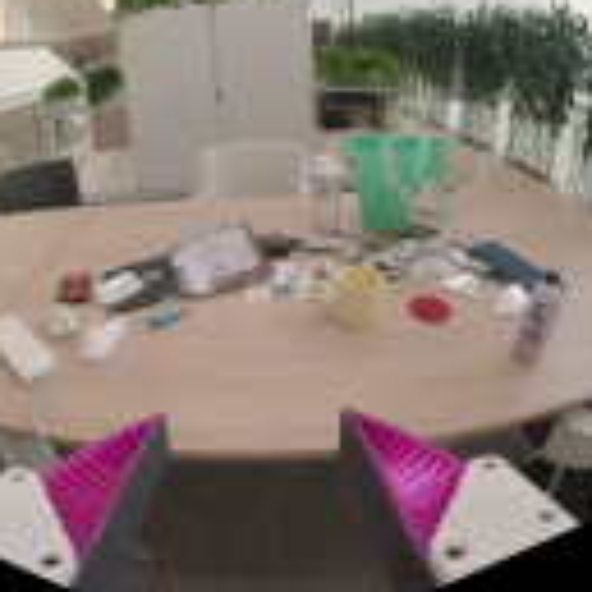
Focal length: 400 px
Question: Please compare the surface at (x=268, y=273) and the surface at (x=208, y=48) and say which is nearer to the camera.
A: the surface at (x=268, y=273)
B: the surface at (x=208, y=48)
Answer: A

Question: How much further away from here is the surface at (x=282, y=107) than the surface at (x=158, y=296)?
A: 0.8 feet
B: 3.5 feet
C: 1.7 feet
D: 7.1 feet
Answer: D

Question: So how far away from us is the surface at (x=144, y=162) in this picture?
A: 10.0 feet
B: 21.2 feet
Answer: A

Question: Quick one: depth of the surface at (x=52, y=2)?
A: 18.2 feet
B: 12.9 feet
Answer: B

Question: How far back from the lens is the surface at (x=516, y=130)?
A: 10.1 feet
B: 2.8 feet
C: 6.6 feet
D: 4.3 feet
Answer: A

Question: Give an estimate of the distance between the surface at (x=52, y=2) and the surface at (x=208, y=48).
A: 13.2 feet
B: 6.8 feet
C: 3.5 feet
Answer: A

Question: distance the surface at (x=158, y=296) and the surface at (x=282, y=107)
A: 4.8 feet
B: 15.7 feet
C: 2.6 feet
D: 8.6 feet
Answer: D

